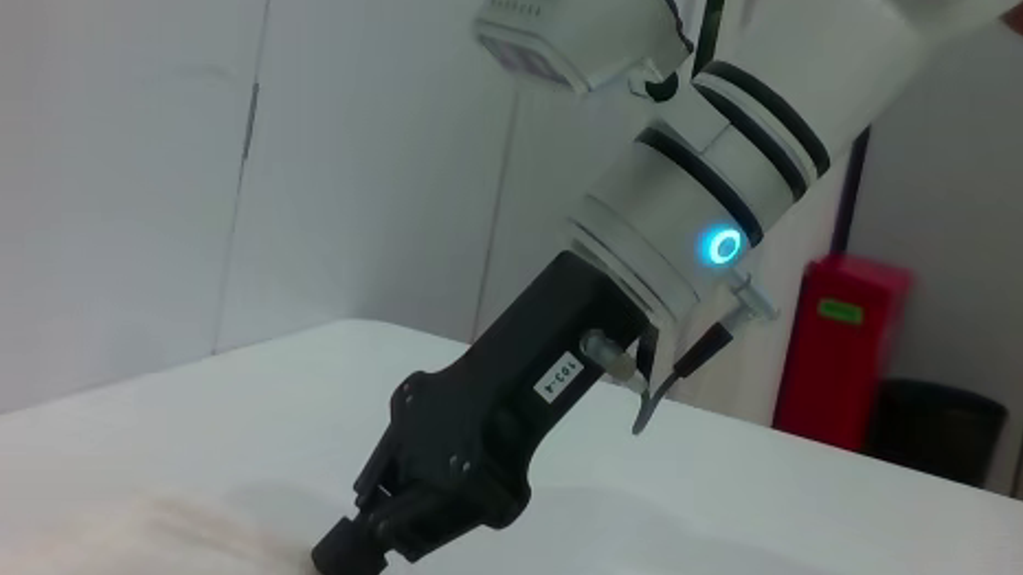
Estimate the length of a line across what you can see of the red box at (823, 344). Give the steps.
Actual size ≈ 20.2 cm
Edges: (791, 335), (883, 361)
Size in pixels = √((883 - 791)² + (361 - 335)²) = 96 px
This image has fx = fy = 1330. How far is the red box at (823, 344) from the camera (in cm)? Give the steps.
Distance = focal length × actual size / size in pixels = 1330 × 20.2 / 96 = 279.9 cm
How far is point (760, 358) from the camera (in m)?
2.760
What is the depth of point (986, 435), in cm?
293.2
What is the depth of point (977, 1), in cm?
48.1
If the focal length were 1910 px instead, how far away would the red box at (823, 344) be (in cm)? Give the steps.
Distance = focal length × actual size / size in pixels = 1910 × 20.2 / 96 = 401.9 cm
